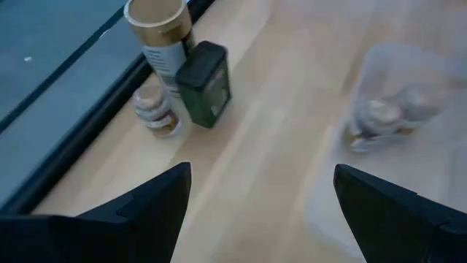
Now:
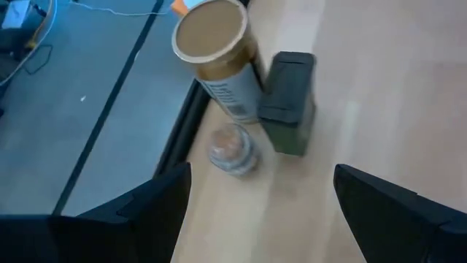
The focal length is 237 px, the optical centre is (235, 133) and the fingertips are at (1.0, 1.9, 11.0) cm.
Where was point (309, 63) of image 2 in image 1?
[222, 52]
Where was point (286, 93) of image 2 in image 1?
[200, 67]
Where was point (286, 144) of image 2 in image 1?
[197, 112]
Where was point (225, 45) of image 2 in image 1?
[163, 20]
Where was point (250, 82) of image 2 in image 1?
[180, 57]
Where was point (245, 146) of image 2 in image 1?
[163, 103]
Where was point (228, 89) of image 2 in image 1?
[161, 57]
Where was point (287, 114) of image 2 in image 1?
[196, 80]
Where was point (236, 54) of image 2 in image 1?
[171, 29]
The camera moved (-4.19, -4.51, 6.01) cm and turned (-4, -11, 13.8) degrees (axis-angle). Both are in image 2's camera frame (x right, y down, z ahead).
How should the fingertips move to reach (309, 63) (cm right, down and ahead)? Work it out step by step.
In image 1: (222, 52)
Lens distortion: small
With the camera's turn undone = (222, 52) rotated by (4, 11, -13.8) degrees = (246, 33)
Disparity in x = 246 − 309 = -63 px
Pixels from centre = 246 − 235 = 11 px
Depth = (focal length × move right − pixels from centre × move ahead) ÷ disparity = (237 × (-4.19) − 11 × 6.01) ÷ (-63) = (-993.03 − 66.11) ÷ (-63) = -1059.14 ÷ (-63) = 16.8 cm
Right of the camera = (x − centre x) × depth ÷ focal length = (309 − 235) × 16.8 ÷ 237 = 5.2 cm
Down from the camera = (y − centre y) × depth ÷ focal length = (63 − 133) × 16.8 ÷ 237 = -5.0 cm
From the fingertips = (right, down, depth) − fingertips = (5.2, -5.0, 16.8) − (1.0, 1.9, 11.0) = (4.2, -6.9, 5.8) cm
Would closing now pinch that exact spot? no
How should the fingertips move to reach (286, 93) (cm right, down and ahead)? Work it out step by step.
In image 1: (200, 67)
Lens distortion: small
With the camera's turn undone = (200, 67) rotated by (4, 11, -13.8) degrees = (228, 55)
Disparity in x = 228 − 286 = -58 px
Pixels from centre = 228 − 235 = -7 px
Depth = (focal length × move right − pixels from centre × move ahead) ÷ disparity = (237 × (-4.19) − (-7) × 6.01) ÷ (-58) = (-993.03 − (-42.07)) ÷ (-58) = -950.96 ÷ (-58) = 16.4 cm
Right of the camera = (x − centre x) × depth ÷ focal length = (286 − 235) × 16.4 ÷ 237 = 3.5 cm
Down from the camera = (y − centre y) × depth ÷ focal length = (93 − 133) × 16.4 ÷ 237 = -2.8 cm
From the fingertips = (right, down, depth) − fingertips = (3.5, -2.8, 16.4) − (1.0, 1.9, 11.0) = (2.5, -4.7, 5.4) cm
Would closing now pinch that exact spot? no
